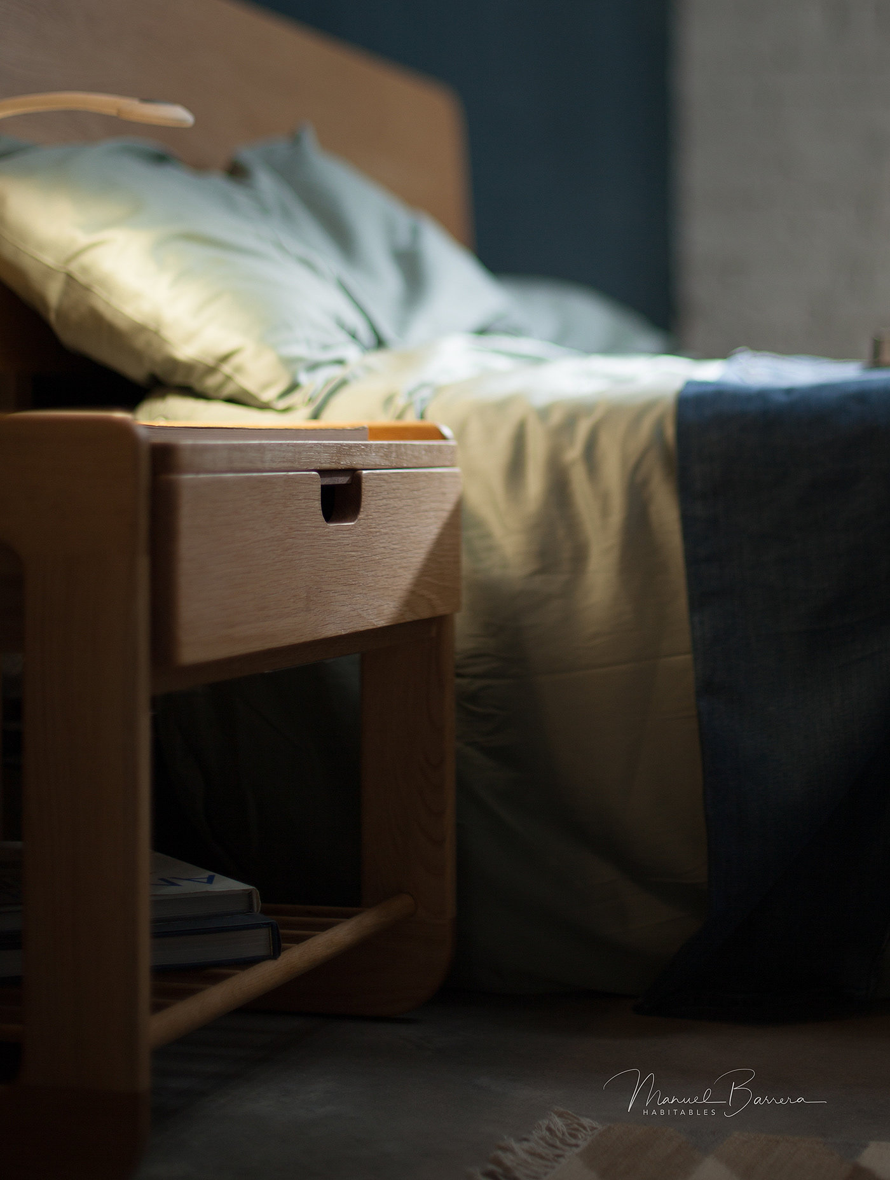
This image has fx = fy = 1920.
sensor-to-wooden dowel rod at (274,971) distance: 1.99 metres
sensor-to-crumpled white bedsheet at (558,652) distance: 2.37 metres
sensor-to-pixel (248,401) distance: 2.56 metres
